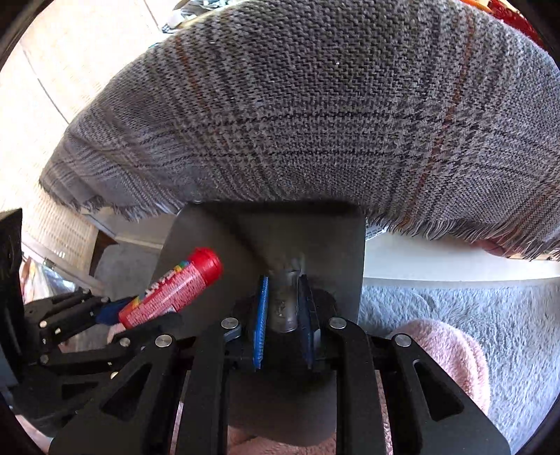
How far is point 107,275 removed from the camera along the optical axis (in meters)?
0.52

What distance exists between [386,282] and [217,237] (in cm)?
27.8

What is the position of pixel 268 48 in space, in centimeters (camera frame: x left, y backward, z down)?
(0.5, -6.2, -7.1)

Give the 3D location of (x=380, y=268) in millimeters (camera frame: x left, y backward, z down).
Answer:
(-160, -313, 61)

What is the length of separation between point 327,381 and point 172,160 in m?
0.19

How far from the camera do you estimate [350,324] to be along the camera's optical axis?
0.08 m

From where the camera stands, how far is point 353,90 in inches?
2.87

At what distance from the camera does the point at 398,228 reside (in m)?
0.16

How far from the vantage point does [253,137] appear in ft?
0.37

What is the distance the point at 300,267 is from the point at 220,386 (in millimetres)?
112

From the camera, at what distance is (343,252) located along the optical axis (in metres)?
0.15

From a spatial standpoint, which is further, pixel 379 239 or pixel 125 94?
pixel 379 239

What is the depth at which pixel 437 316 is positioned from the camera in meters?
0.28

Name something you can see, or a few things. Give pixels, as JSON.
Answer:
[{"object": "rug", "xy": [490, 315]}, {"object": "fleece fabric", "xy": [451, 354]}]

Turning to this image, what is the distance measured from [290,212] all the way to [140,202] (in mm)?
178

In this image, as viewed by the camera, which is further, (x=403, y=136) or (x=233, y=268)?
(x=233, y=268)

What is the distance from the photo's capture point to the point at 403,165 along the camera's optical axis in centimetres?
10.4

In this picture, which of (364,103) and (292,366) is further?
(292,366)
